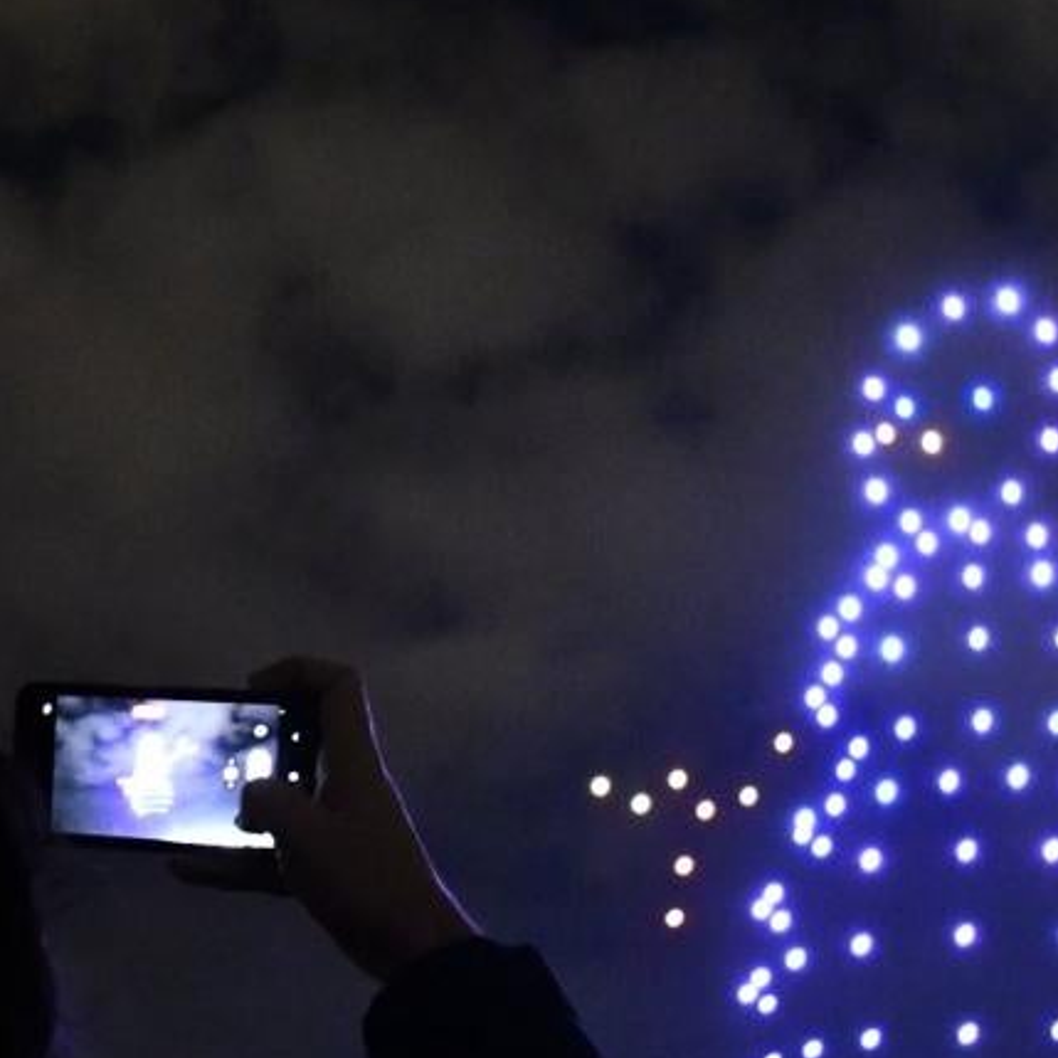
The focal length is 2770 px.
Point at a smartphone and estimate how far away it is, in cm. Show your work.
Location: (159, 758)
Opposite edges: (16, 758), (319, 758)
Apparent span = 319 - 16 = 303 px
True span ≈ 14.3 cm
Depth = focal length * true span / apparent span = 2770 * 14.3 / 303 = 130.7 cm
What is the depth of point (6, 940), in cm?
90.1
